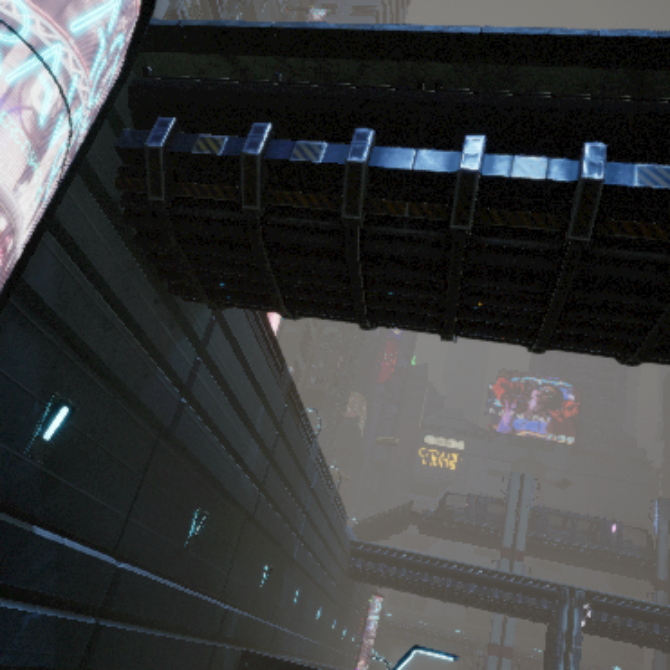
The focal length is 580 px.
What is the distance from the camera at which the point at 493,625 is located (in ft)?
165

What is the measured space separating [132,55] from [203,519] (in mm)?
8891

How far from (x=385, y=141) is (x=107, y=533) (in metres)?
7.29

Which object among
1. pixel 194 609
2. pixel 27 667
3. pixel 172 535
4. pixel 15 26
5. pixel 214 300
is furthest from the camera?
pixel 194 609

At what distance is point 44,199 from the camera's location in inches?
256

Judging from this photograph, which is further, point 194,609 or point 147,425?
point 194,609

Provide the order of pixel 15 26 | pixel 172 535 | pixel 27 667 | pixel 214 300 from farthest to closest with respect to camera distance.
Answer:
pixel 172 535 → pixel 214 300 → pixel 27 667 → pixel 15 26

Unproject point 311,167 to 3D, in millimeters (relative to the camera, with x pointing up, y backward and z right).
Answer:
(2021, -7626, -293)

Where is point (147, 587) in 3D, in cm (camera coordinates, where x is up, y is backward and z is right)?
(-471, -1011, -349)

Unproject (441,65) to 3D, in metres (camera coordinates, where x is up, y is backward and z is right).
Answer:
(3.19, -7.64, 1.30)

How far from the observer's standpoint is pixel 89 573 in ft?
27.5

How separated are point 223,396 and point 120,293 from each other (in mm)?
4481

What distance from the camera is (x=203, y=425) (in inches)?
463

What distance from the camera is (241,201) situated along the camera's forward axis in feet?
25.7

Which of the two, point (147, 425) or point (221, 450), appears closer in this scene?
point (147, 425)

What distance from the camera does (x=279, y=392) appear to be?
53.7 feet

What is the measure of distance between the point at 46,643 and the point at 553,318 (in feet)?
27.2

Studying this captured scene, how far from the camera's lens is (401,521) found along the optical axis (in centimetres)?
5840

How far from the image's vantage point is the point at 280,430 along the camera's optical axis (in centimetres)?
1714

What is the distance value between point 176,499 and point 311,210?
6721 millimetres

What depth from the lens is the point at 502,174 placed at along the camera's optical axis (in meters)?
7.04

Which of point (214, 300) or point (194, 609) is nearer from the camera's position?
point (214, 300)

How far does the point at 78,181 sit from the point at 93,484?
14.3 feet
